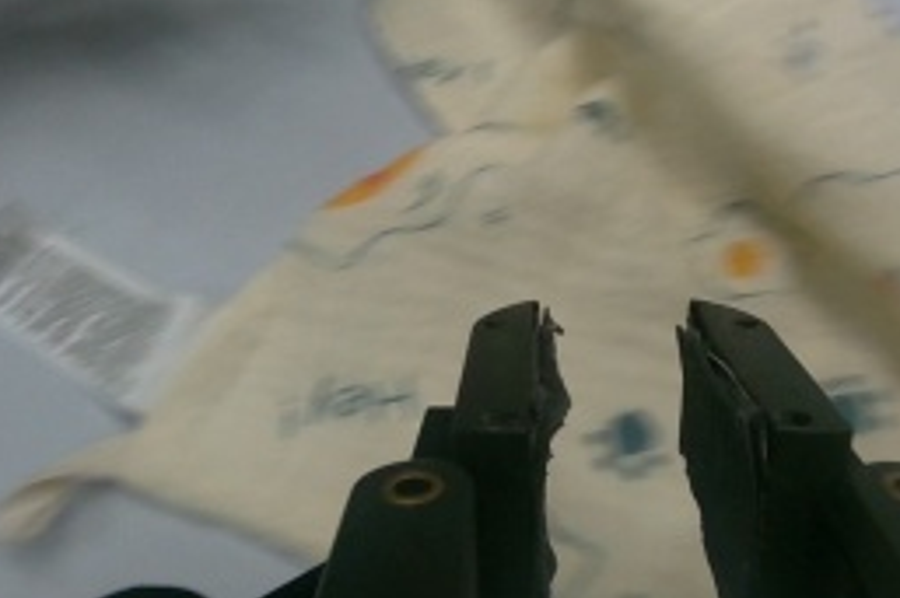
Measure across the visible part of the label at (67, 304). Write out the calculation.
Physical span ≈ 2.9 cm
Opposite edges: (36, 350), (99, 258)
Span in the image = √((99 − 36)² + (350 − 258)²) = 112 px
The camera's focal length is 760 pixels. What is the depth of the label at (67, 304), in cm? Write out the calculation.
Distance from the camera = focal length × physical span ÷ span in the image = 760 × 2.9 ÷ 112 = 19.7 cm
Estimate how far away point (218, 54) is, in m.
0.249
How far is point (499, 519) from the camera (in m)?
0.077
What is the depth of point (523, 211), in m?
0.199
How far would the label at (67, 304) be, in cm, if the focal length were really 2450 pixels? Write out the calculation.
Distance from the camera = focal length × physical span ÷ span in the image = 2450 × 2.9 ÷ 112 = 63.4 cm
